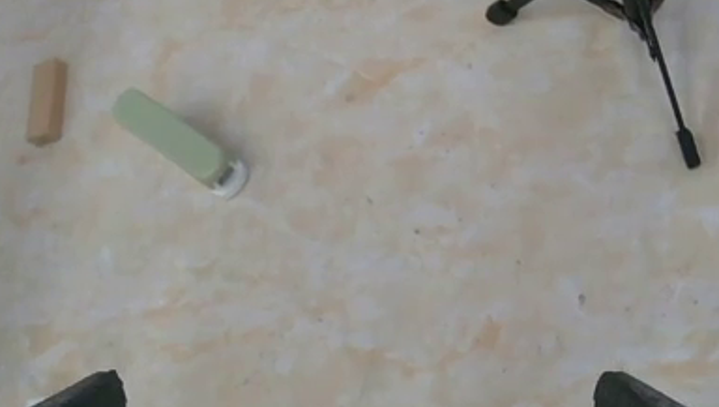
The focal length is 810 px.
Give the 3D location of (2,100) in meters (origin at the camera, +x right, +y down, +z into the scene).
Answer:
(-0.322, -0.092, 0.749)

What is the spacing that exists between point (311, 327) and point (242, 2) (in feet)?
0.941

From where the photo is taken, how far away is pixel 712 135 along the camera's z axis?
1.512 feet

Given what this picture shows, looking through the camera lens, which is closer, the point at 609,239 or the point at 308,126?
the point at 609,239

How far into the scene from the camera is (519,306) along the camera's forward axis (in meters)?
0.467

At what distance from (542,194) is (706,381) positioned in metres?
0.145

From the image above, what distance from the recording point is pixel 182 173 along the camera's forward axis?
621 millimetres

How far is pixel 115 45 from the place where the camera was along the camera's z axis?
711mm

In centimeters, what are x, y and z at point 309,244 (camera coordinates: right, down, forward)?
(-3.3, 2.8, 54.7)

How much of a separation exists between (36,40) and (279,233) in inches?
14.04

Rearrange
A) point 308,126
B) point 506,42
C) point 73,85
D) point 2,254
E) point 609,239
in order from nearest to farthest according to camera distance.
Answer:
point 609,239
point 506,42
point 308,126
point 2,254
point 73,85

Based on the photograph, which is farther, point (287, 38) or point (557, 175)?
point (287, 38)

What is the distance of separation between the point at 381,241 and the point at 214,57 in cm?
23.1

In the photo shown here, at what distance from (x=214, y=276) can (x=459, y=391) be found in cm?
20.1

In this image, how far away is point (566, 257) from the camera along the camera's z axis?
0.468m

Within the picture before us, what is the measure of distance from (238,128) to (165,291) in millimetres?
132

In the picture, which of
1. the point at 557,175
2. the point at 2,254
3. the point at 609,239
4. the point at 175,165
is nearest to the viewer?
the point at 609,239

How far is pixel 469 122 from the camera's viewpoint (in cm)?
53.2

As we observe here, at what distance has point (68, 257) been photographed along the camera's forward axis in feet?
2.091

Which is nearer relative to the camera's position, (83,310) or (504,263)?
(504,263)

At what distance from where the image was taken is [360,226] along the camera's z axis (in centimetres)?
53.6

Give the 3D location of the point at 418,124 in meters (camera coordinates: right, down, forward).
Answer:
(0.040, -0.052, 0.548)

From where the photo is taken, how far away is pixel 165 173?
627 millimetres
